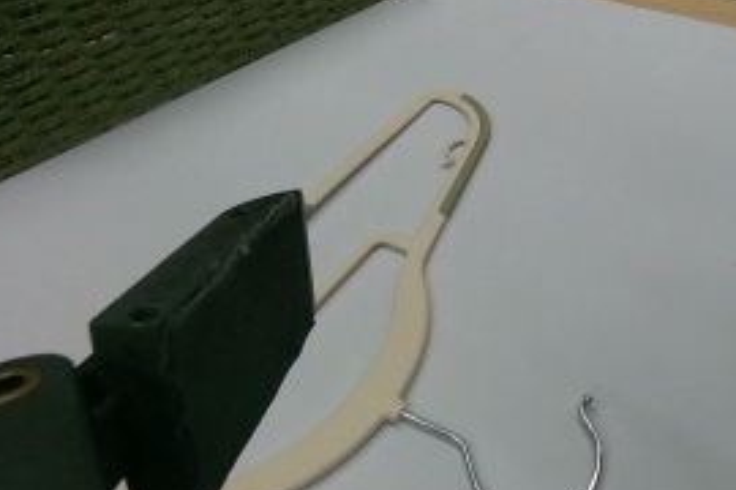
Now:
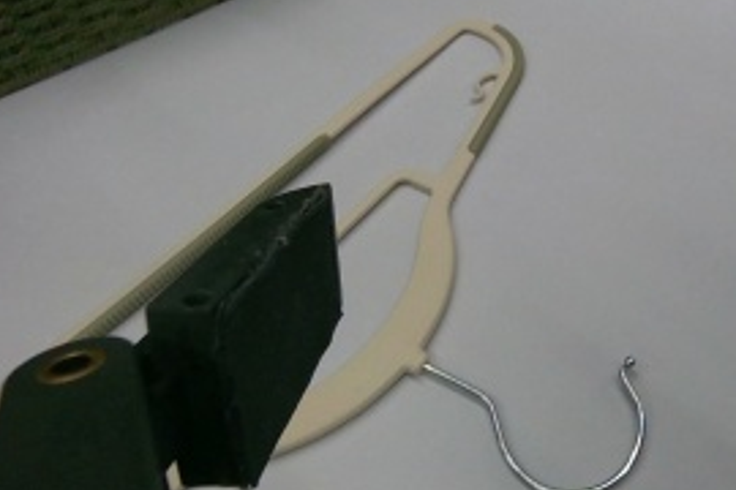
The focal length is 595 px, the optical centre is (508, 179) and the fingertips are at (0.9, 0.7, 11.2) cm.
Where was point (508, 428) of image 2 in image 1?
[480, 466]
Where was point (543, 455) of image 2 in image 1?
out of view
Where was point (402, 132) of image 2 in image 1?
[378, 198]
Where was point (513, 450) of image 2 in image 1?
[486, 488]
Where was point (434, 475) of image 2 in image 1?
out of view
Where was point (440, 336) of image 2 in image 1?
[416, 385]
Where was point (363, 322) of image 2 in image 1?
[345, 377]
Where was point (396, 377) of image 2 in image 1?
[376, 425]
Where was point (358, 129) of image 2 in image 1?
[337, 197]
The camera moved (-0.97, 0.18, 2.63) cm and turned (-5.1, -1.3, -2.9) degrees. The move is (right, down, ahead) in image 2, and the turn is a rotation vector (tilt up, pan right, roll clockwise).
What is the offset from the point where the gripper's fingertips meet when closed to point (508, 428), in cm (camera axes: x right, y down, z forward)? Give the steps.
Match in image 1: (480, 466)
Lens distortion: small
With the camera's turn undone = (480, 466) rotated by (5.1, 1.3, 2.9) degrees = (482, 402)
Parallax in x = 482 − 508 = -26 px
Pixels from centre = 482 − 508 = -26 px
Depth = (focal length × move right − pixels from centre × move ahead) ÷ parallax = (595 × (-0.97) − (-26) × 2.63) ÷ (-26) = (-577.15 − (-68.38)) ÷ (-26) = -508.77 ÷ (-26) = 19.6 cm
Right of the camera = (x − centre x) × depth ÷ focal length = (508 − 508) × 19.6 ÷ 595 = 0.0 cm
Down from the camera = (y − centre y) × depth ÷ focal length = (428 − 179) × 19.6 ÷ 595 = 8.2 cm
Offset = (right, down, depth) − fingertips = (0.0, 8.2, 19.6) − (0.9, 0.7, 11.2) = (-0.9, 7.5, 8.4) cm
Would the fingertips close on that exact spot? no
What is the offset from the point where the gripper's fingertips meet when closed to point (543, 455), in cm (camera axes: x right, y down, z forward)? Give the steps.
Match in image 1: out of view, so can't triangulate
Estimated depth ≈ 18.2 cm
Right of the camera = (x − centre x) × depth ÷ focal length = (543 − 508) × 18.2 ÷ 595 = 1.1 cm
Down from the camera = (y − centre y) × depth ÷ focal length = (455 − 179) × 18.2 ÷ 595 = 8.4 cm
Offset = (right, down, depth) − fingertips = (1.1, 8.4, 18.2) − (0.9, 0.7, 11.2) = (0.2, 7.7, 7.0) cm
Would the fingertips close on that exact spot? no
